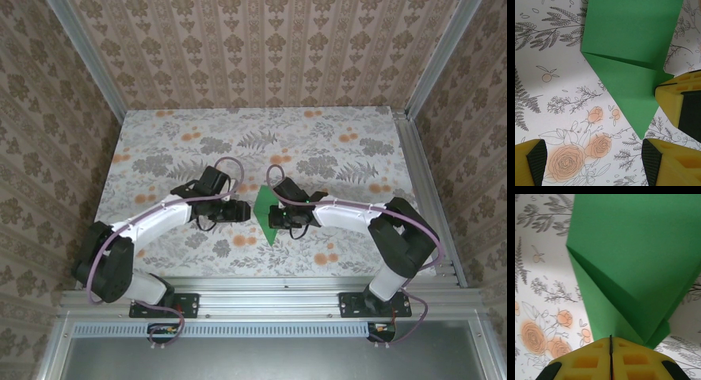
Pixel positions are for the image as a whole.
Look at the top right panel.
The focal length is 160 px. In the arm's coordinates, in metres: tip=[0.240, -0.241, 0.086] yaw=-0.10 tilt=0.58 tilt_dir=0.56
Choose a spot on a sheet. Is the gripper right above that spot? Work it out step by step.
Sheet: at (631, 33)
Where the gripper would land: (559, 116)
Offset right in the image: about 0.074 m
Offset up in the image: about 0.081 m
Image right, in the arm's axes = (cos(yaw), sin(yaw)) = (cos(-0.10), sin(-0.10)) = (0.995, -0.100)
Image up, in the arm's axes = (-sin(yaw), cos(yaw)) = (0.100, 0.995)
Move = offset right * image right + offset up * image up = 0.074 * (0.995, -0.100) + 0.081 * (0.100, 0.995) = (0.082, 0.073) m
Target = tip + move = (0.240, -0.241) + (0.082, 0.073) = (0.322, -0.168) m
Distance to move = sqrt(0.082^2 + 0.073^2) = 0.110 m
Lined up (within 0.02 m)? 0.110 >= 0.02, so no
